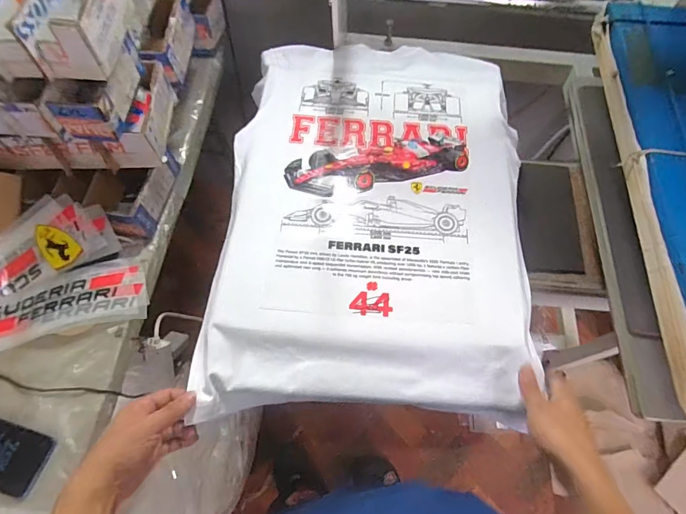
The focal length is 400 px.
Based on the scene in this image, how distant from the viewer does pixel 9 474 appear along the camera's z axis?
595 mm

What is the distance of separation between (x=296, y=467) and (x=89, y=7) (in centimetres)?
127.3

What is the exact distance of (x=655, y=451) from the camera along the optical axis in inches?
49.42

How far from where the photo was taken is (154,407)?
485 mm

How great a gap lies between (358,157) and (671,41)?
497 mm

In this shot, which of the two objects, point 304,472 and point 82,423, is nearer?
point 82,423

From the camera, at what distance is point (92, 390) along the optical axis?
2.107ft

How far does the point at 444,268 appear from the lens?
560 millimetres

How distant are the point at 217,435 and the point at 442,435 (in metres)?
0.736

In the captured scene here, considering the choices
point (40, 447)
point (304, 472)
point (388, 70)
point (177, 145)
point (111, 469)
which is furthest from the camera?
point (304, 472)

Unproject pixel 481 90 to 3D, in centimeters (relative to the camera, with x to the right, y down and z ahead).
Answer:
(25.2, -30.1, 70.3)

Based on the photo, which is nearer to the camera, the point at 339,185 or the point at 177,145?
the point at 339,185

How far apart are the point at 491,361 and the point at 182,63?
76.1 centimetres

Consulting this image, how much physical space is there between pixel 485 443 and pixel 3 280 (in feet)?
4.265

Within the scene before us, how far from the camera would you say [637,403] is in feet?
1.668

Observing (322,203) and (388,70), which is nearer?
(322,203)

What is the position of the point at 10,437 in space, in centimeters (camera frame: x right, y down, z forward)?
(-48.1, 26.3, 61.4)

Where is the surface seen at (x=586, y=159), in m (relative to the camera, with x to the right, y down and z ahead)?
(0.430, -0.173, 0.673)

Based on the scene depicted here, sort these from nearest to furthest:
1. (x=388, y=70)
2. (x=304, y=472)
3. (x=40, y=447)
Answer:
(x=40, y=447) → (x=388, y=70) → (x=304, y=472)

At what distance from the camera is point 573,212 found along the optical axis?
0.718 m

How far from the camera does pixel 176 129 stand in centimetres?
84.7

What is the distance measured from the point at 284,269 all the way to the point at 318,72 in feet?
1.277

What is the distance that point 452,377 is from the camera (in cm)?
50.2
